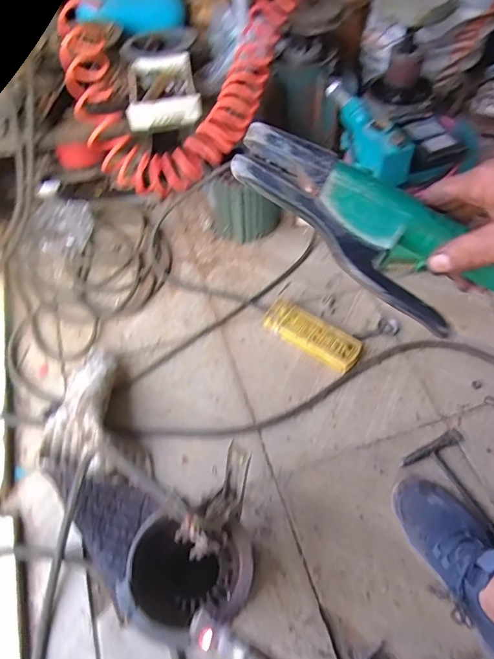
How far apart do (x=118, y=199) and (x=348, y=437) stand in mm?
731

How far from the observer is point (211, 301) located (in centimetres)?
90.4

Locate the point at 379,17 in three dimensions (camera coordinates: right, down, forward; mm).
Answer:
(301, -708, 1050)

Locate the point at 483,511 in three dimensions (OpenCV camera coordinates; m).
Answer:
(0.347, 0.268, 0.679)

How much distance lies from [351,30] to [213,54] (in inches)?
14.82

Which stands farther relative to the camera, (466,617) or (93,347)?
(93,347)

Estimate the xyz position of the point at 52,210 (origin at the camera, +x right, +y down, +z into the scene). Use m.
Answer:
(-0.425, -0.261, 1.009)

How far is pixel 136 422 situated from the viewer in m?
0.77

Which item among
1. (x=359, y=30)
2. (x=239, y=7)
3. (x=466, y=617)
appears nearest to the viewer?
(x=466, y=617)

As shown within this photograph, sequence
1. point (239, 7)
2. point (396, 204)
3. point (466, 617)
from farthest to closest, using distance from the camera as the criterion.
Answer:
point (239, 7), point (466, 617), point (396, 204)

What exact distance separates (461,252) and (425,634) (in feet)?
1.80

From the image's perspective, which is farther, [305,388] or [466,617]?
[305,388]

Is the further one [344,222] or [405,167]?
[405,167]

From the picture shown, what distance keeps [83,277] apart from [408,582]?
0.78 m

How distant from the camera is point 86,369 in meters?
0.78

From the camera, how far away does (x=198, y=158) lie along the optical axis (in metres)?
0.86

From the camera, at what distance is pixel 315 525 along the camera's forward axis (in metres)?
0.68

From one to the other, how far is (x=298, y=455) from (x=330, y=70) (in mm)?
794

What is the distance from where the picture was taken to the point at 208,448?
2.460 ft

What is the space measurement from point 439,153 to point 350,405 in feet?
1.67

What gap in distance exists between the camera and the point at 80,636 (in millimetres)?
625

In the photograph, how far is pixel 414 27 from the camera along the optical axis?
91.8cm

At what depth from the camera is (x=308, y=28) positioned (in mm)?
927
